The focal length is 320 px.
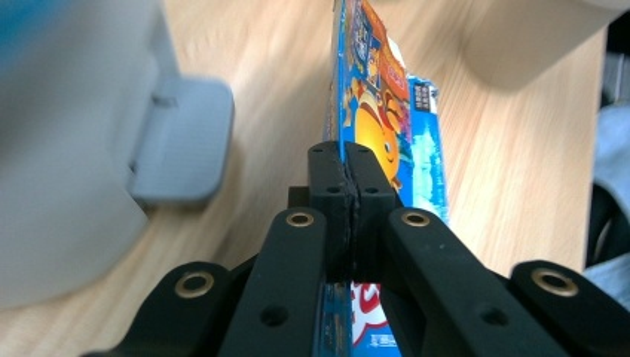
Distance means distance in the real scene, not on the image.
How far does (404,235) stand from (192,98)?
0.137m

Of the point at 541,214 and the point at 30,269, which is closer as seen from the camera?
the point at 30,269

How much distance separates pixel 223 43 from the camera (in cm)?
22.5

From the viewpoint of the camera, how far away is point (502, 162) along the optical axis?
0.718ft

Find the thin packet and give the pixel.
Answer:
(382,104)

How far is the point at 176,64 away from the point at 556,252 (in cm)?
24.6

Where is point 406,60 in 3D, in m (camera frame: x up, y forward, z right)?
(0.091, 0.247, 0.070)

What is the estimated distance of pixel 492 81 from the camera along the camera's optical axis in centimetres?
24.1

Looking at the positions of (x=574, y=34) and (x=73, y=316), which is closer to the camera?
(x=73, y=316)

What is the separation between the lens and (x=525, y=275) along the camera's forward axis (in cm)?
6.1

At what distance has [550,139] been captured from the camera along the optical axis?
0.235 meters

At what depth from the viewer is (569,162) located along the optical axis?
8.99 inches

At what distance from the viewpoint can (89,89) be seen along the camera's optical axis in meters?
0.090

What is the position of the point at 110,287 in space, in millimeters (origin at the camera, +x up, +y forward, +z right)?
(-51, 150, -96)

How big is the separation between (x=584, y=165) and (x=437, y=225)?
0.740 feet

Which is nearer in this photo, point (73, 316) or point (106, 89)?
point (106, 89)

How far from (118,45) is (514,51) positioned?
0.751 ft

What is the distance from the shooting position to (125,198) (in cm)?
13.0
